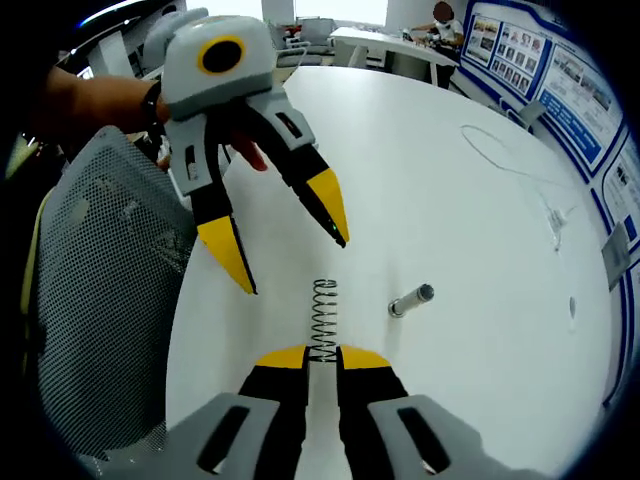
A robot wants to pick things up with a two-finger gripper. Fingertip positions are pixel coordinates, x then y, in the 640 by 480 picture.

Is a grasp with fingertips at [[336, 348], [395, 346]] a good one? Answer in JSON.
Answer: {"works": false, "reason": "misses"}

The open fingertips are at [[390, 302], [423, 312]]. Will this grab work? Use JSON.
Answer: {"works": true}

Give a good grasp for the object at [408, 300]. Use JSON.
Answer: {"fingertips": [[403, 323], [416, 284]]}

